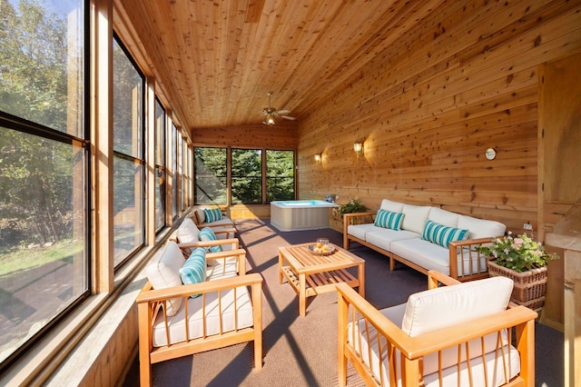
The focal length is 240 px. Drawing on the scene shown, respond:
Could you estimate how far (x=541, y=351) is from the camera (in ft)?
6.00

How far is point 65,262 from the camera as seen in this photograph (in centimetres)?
130

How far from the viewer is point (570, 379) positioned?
1.05 meters

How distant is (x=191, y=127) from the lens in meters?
7.27

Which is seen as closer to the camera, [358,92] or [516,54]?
[516,54]

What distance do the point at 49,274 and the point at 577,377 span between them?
2511mm

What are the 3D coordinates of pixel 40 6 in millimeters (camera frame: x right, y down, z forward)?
(-1202, -897, 1133)

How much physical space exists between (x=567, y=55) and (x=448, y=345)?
9.09 ft

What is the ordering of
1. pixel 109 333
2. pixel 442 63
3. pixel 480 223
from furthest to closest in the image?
pixel 442 63 → pixel 480 223 → pixel 109 333

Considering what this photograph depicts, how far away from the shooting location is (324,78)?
5270 mm

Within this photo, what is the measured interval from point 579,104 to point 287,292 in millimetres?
3182

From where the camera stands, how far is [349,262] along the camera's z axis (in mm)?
2541

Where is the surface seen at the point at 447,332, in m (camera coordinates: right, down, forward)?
(0.68, 0.61, 1.03)

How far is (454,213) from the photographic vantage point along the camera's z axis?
334 centimetres

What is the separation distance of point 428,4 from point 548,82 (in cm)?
199

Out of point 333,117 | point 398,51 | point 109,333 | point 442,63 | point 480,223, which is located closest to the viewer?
point 109,333

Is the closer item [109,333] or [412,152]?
[109,333]

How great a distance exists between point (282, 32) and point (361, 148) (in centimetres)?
289

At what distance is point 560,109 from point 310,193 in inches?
242

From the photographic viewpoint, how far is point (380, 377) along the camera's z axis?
1153 mm

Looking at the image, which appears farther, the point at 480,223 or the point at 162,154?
the point at 162,154

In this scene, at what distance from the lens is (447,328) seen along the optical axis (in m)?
1.07

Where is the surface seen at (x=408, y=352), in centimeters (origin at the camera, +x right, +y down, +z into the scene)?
(46, 63, 93)
